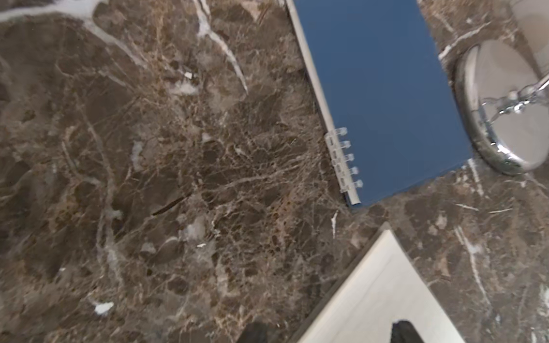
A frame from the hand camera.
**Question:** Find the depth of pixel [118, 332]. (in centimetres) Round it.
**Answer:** Approximately 17 centimetres

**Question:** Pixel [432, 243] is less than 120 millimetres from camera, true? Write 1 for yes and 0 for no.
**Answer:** 0

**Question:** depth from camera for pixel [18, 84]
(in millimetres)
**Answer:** Approximately 180 millimetres

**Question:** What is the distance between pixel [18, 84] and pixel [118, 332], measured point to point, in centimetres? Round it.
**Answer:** Approximately 12 centimetres

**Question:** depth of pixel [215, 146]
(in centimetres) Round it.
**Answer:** Approximately 21 centimetres

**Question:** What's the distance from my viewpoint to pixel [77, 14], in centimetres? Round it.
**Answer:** Approximately 20 centimetres

